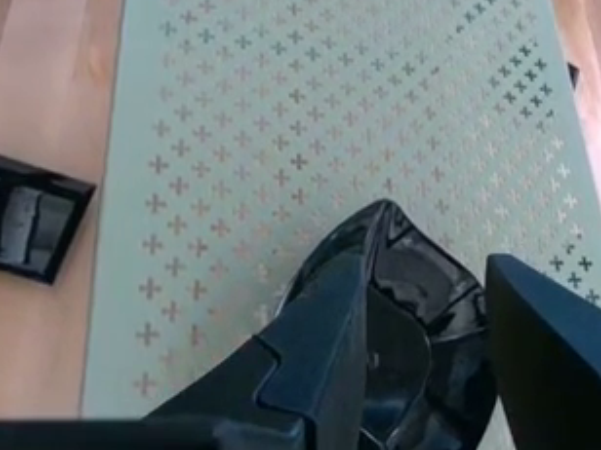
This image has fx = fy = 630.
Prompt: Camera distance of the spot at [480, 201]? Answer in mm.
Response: 285 mm

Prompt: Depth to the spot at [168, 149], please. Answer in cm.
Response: 25.2 cm

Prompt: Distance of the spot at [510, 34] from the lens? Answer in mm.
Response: 329 mm

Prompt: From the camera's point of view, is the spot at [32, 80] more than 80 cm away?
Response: No

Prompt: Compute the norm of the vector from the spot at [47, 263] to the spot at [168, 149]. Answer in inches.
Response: 5.9 in

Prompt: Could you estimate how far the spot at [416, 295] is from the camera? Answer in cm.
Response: 23.1 cm

